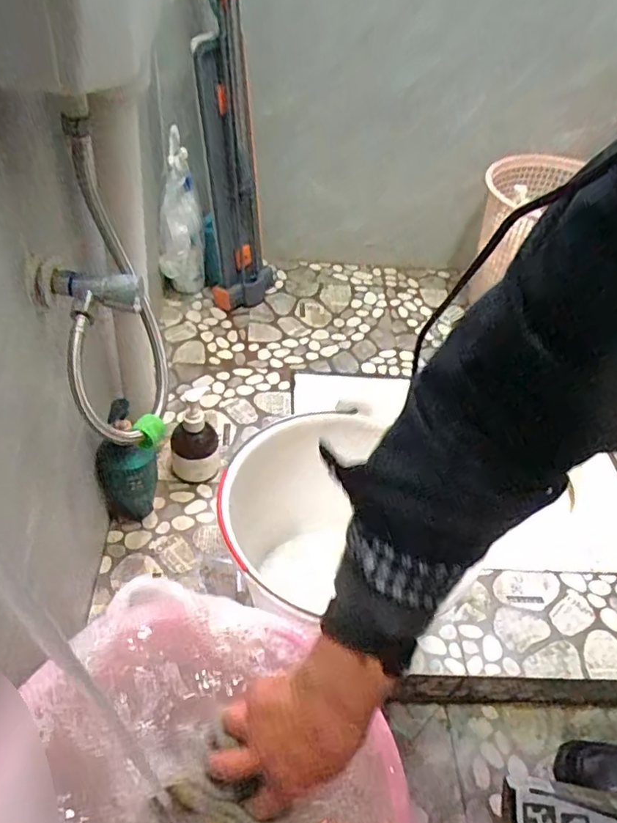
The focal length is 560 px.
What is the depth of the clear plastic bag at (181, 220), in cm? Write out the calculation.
Endpoints: (176, 125), (175, 291)
Real size ≈ 31.4 cm
Size in pixels = √((176 - 175)² + (291 - 125)²) = 166 px
Distance from the camera = focal length × real size / size in pixels = 560 × 31.4 / 166 = 105.9 cm
